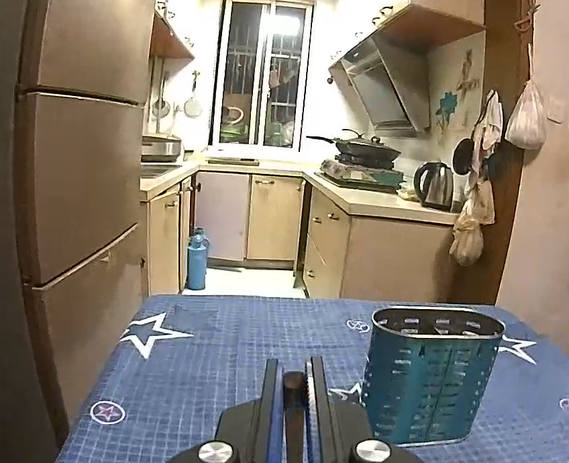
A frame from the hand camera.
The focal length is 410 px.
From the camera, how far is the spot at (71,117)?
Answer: 71.6 centimetres
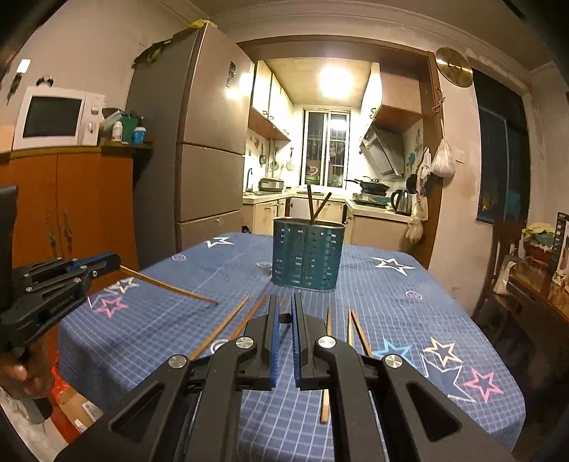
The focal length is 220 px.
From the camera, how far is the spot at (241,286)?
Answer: 46.6 centimetres
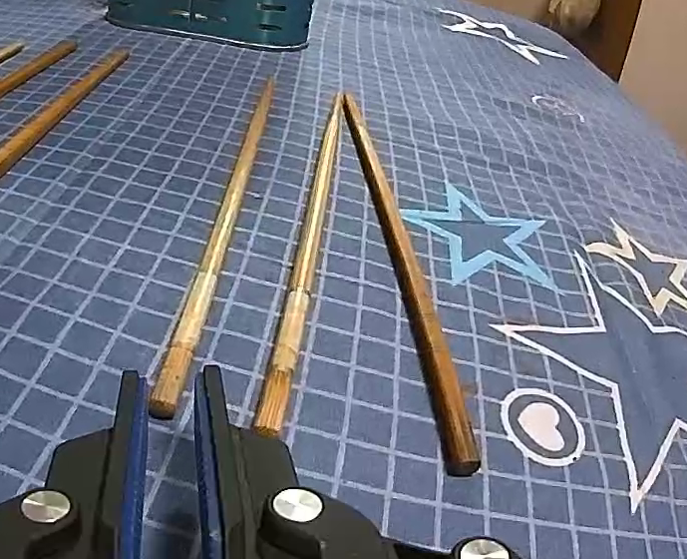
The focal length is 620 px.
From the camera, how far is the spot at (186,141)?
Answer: 26.2 centimetres
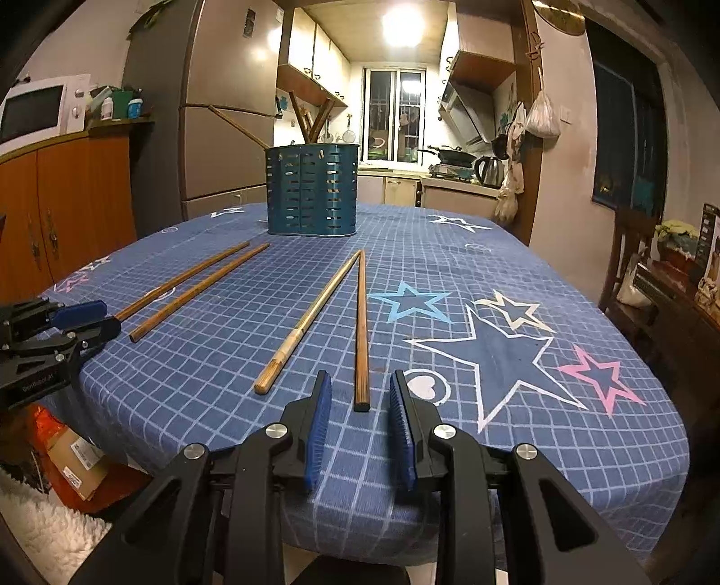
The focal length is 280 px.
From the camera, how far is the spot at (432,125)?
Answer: 282.8 centimetres
